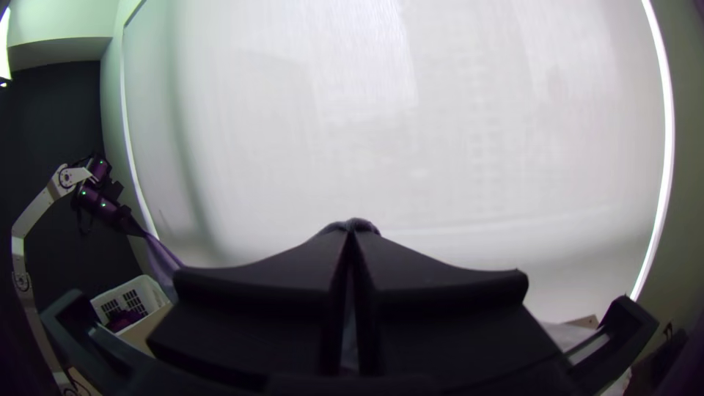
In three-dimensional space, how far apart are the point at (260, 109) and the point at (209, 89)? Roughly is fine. ~20 cm.
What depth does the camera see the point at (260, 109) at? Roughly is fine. ~53 cm.
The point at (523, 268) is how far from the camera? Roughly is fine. ~40 cm.
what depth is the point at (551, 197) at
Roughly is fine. ~36 cm.
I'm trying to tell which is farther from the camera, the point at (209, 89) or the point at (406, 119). The point at (209, 89).
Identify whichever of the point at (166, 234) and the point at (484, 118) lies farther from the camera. The point at (166, 234).
